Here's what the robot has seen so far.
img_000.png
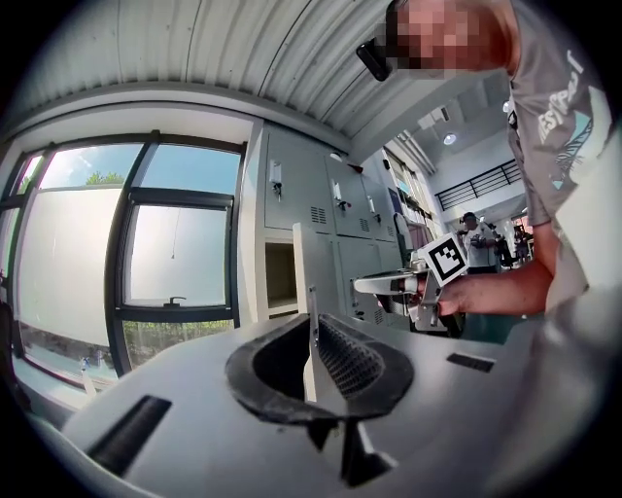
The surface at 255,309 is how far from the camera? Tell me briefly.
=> The depth is 36.3 cm.
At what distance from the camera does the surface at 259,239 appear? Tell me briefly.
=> The camera is 39.9 cm from the surface at 259,239.
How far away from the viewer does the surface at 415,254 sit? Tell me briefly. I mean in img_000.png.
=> It's roughly 24.6 cm from the lens.
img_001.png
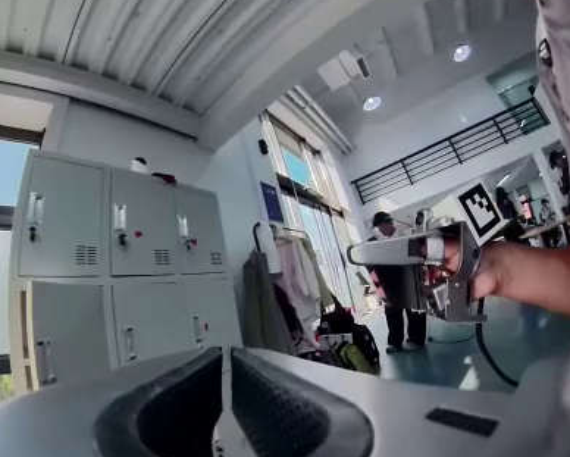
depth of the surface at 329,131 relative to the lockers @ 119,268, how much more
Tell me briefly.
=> That's about 560.3 cm.
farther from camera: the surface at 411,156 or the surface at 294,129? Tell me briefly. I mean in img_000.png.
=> Probably the surface at 411,156.
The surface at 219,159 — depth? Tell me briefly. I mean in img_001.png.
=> Estimated at 202.7 cm.
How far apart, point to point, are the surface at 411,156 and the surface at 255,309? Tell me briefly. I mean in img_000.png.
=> Best guess: 649.3 cm.
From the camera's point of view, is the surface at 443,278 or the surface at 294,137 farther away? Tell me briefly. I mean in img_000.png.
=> The surface at 294,137 is deeper.
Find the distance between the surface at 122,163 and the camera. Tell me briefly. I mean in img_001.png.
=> Roughly 115.6 cm.
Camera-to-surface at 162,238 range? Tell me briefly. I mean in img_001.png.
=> That's 77.9 cm.
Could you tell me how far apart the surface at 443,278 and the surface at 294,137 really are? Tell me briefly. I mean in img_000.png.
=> About 163.4 cm, straight-line.
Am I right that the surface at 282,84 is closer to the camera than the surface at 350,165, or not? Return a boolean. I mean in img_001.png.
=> True
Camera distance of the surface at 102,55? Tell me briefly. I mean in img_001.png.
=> Its depth is about 93.9 cm.
